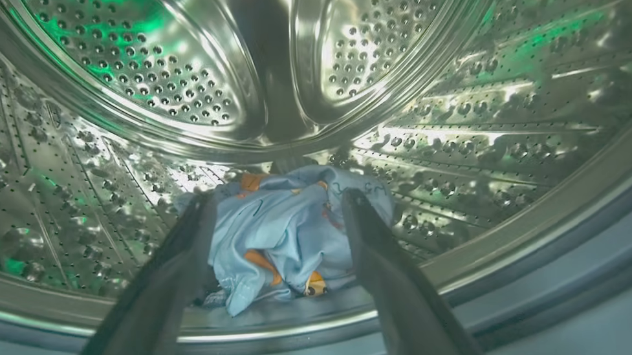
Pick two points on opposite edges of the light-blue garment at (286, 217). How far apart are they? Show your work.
Physical span ~ 9.0 cm
Edges: (276, 175), (307, 296)
Span in the image = sqrt((307 - 276)**2 + (296 - 175)**2) = 125 px
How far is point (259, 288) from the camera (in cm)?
18.3
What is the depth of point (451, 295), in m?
0.156
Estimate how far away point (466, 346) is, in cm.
5.6
